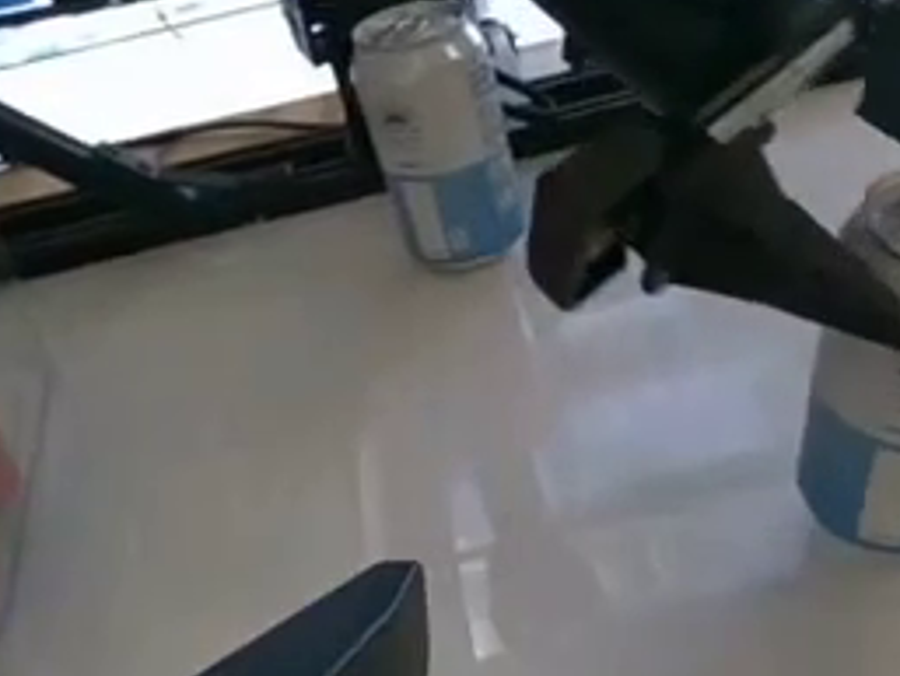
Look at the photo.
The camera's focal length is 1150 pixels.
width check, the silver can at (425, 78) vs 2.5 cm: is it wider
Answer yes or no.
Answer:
yes
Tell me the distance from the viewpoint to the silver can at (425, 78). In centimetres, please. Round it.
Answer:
53 cm
